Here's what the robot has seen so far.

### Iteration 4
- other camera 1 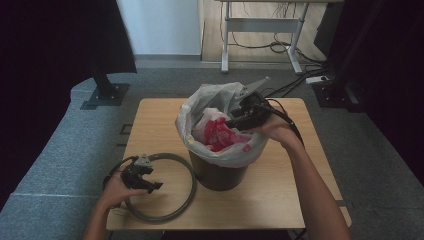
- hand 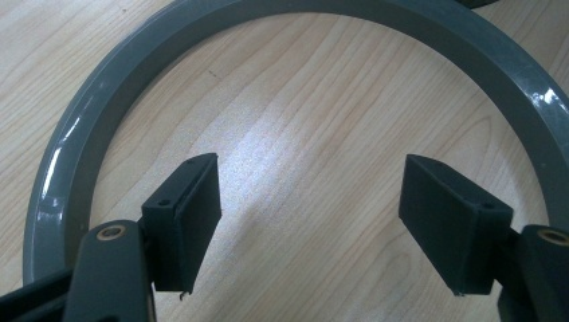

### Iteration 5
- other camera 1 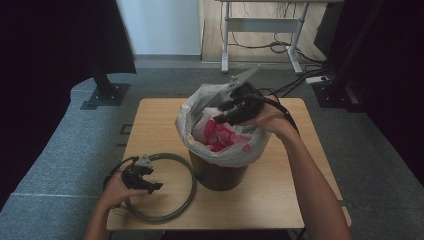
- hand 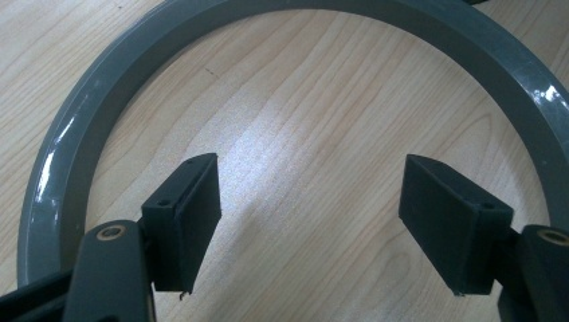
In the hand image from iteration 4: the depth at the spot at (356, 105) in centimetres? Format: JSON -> {"answer_cm": 16.1}
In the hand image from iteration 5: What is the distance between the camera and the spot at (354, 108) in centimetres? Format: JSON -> {"answer_cm": 15.8}
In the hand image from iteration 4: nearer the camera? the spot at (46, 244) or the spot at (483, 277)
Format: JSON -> {"answer": "spot at (483, 277)"}
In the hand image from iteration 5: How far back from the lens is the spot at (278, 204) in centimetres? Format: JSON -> {"answer_cm": 14.4}
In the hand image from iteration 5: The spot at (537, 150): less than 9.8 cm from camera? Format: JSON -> {"answer": false}
